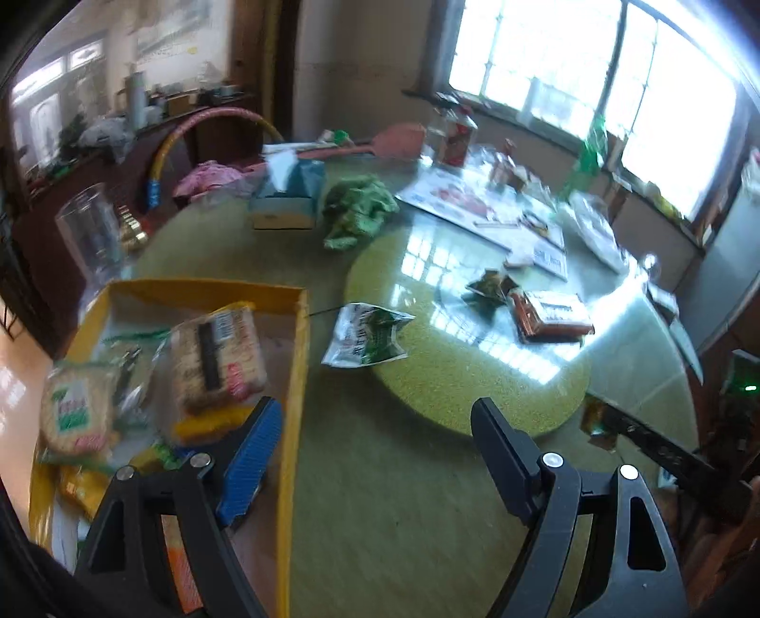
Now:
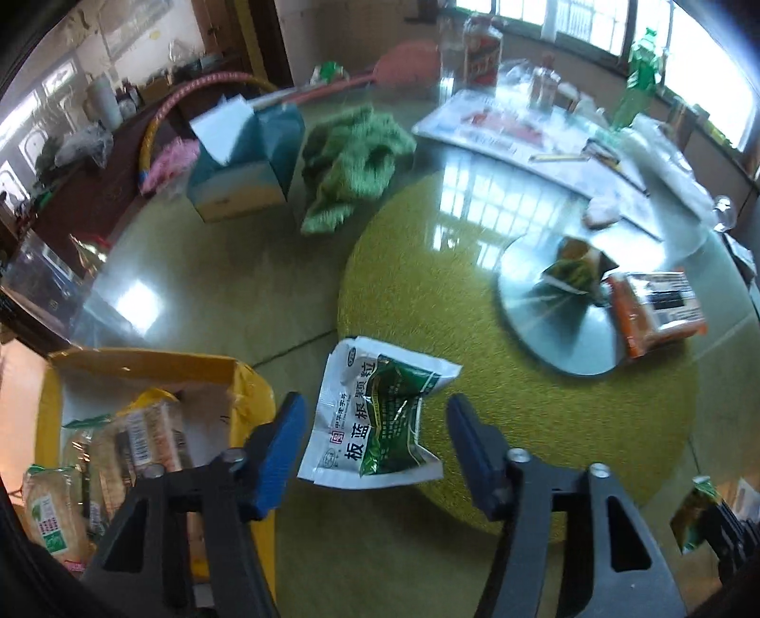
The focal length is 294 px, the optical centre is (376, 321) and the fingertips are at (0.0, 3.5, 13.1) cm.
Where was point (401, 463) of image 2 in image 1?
[383, 357]
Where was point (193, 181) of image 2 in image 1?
[255, 197]
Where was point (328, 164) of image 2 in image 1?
[345, 209]
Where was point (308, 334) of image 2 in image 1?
[319, 309]
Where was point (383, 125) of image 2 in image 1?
[380, 190]
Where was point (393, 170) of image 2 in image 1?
[381, 221]
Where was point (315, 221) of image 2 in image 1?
[333, 242]
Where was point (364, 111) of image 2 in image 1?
[371, 180]
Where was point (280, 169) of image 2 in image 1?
[313, 206]
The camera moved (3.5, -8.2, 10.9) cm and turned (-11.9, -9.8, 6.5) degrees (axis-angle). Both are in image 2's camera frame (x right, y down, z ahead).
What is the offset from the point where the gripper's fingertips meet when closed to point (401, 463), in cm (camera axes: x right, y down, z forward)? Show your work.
In image 1: (383, 357)
Lens distortion: small
With the camera's turn undone = (383, 357) rotated by (11.9, 9.8, -6.5) degrees = (435, 292)
Shift in y = 292 - 463 = -171 px
Pixels from centre = 292 - 321 = -29 px
Depth = (focal length * move down - pixels from centre * move ahead) / shift = (294 * (-8.2) - (-29) * 10.9) / (-171) = (-2410.8 - (-316.1)) / (-171) = -2094.7 / (-171) = 12.2 cm
Right of the camera ~ 1.1 cm
Down from the camera ~ 6.4 cm
From the fingertips = (right, down, depth) - fingertips = (1.1, 6.4, 12.2) - (0.0, 3.5, 13.1) = (1.1, 2.9, -0.9) cm
Is that point where the fingertips would close? no
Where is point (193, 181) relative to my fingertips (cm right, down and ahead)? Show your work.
In image 1: (255, 197)
Lens distortion: too large to triangulate
Depth ~ 19.2 cm
Right of the camera ~ -15.5 cm
Down from the camera ~ -11.8 cm
From the fingertips = (right, down, depth) - fingertips = (-15.5, -11.8, 19.2) - (0.0, 3.5, 13.1) = (-15.5, -15.3, 6.1) cm
Is that point where the fingertips would close? no
